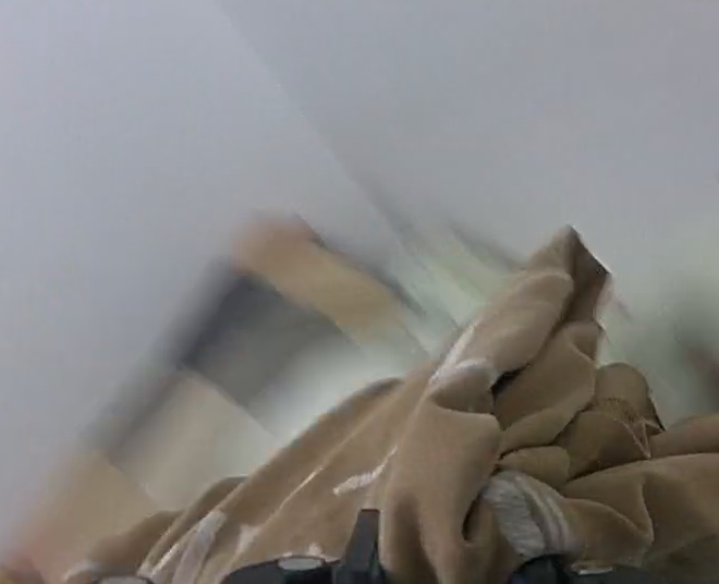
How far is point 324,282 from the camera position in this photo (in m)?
1.105

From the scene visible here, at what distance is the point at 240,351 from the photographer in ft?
3.604

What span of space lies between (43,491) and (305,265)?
1.981ft

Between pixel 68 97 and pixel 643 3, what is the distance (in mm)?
1049

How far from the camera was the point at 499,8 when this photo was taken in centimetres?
51.0

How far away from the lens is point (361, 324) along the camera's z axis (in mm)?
1062

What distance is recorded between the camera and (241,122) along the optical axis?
125.3 cm

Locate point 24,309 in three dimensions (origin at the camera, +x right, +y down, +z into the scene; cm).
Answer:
(-54.3, 2.3, 123.5)

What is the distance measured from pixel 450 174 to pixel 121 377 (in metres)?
0.661

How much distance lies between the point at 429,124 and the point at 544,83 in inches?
11.63

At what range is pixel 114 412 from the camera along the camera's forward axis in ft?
4.140

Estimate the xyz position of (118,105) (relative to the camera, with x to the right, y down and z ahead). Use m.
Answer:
(-0.384, -0.296, 1.225)

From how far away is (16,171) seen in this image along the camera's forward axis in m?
1.214

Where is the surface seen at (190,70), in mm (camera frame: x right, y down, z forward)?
(-271, -350, 1234)

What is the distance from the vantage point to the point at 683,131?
42.7cm

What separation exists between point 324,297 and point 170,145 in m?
0.375

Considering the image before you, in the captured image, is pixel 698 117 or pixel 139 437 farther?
pixel 139 437

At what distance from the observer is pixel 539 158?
2.101 ft

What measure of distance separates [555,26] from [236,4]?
812 mm
